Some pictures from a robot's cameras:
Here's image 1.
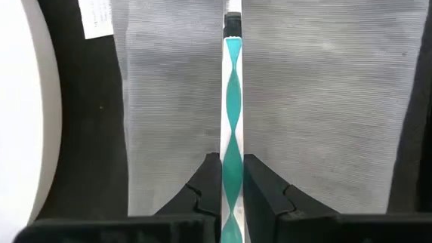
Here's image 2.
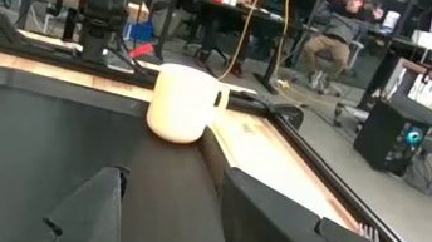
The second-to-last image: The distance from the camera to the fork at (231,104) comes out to 10.6 cm.
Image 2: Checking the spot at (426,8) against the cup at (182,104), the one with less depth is the cup at (182,104).
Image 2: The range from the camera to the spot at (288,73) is 490.2 cm.
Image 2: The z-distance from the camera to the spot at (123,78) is 72.7 cm.
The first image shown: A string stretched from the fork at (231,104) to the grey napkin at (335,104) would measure 4.7 cm.
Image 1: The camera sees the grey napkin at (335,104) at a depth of 11.0 cm.
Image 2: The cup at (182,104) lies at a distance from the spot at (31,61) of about 31.7 cm.
